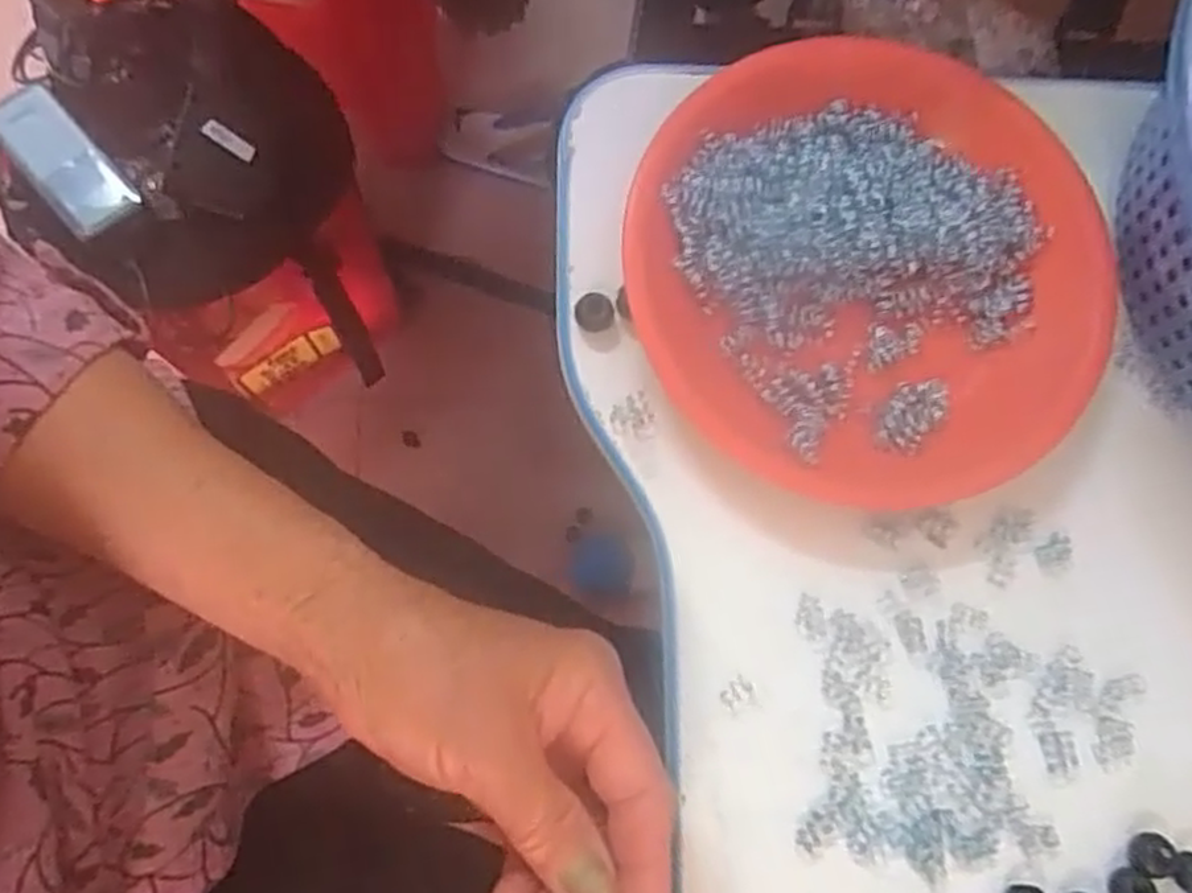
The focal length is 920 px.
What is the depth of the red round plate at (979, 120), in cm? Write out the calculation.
Edge pixels: (623, 272), (1116, 272)
Real span ≈ 20.3 cm
Span in pixels = 1116 − 623 = 493 px
Depth = focal length × real span / span in pixels = 920 × 20.3 / 493 = 37.9 cm
